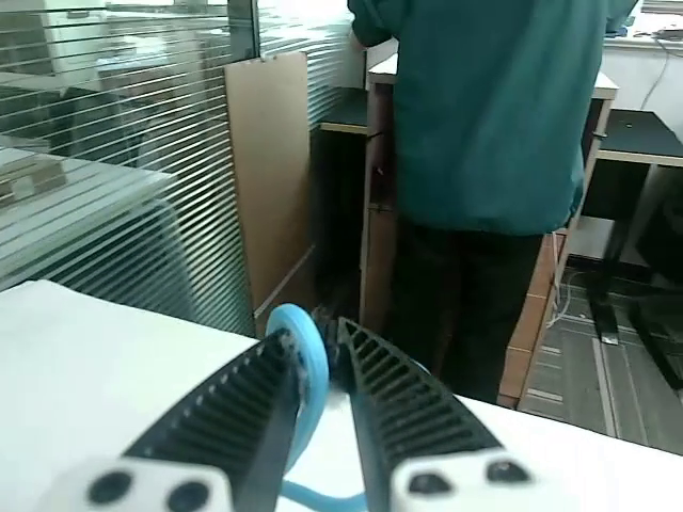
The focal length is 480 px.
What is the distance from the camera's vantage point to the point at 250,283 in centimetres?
150.5

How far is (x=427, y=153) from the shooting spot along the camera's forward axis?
3.310ft

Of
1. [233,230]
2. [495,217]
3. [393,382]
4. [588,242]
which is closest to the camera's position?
[393,382]

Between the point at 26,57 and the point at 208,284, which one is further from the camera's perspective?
the point at 208,284

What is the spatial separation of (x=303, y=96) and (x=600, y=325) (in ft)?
5.032

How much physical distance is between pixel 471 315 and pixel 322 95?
39.70 inches

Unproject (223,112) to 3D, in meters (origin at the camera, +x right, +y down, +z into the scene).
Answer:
(-0.333, -0.375, 1.255)

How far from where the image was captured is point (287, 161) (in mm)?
1589

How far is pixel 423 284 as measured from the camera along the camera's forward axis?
119.7cm

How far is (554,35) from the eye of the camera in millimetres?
846

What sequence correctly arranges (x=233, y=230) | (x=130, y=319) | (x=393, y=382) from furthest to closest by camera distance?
(x=233, y=230), (x=130, y=319), (x=393, y=382)

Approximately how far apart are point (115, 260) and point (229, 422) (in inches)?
40.25

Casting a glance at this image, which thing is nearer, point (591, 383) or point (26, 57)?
point (26, 57)

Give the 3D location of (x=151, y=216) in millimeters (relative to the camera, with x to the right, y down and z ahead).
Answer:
(-447, -90, 1075)

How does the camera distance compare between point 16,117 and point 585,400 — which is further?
point 585,400

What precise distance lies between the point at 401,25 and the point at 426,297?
0.624 metres

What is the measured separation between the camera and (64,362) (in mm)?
603

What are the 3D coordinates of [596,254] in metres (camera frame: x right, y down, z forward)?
(1.199, -0.010, 2.371)

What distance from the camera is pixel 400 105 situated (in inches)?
39.89

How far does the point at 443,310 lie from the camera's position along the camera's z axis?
1239 mm

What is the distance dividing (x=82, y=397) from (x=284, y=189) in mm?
1115

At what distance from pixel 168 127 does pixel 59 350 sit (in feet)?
2.020

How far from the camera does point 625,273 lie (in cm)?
233.0
